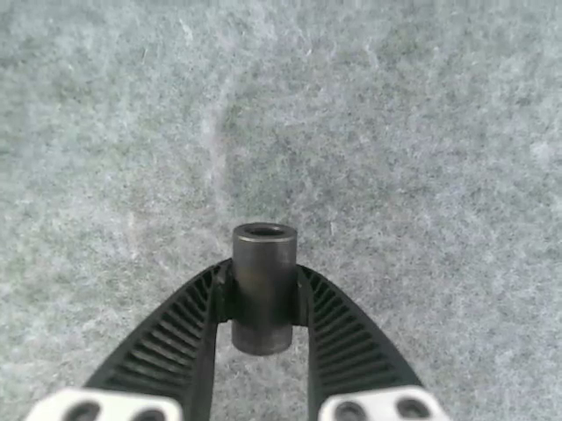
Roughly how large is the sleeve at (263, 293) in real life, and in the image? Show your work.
Actual span ≈ 4.2 cm
Opposite edges: (262, 222), (264, 354)
Span in pixels = √((264 − 262)² + (354 − 222)²) = 132 px
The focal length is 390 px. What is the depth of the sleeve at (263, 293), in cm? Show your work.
Depth = focal length × actual span / span in pixels = 390 × 4.2 / 132 = 12.4 cm
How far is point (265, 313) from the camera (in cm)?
12.1
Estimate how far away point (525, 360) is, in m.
0.16
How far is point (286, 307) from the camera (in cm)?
12.4
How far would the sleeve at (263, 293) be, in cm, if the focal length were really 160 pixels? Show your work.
Depth = focal length × actual span / span in pixels = 160 × 4.2 / 132 = 5.1 cm
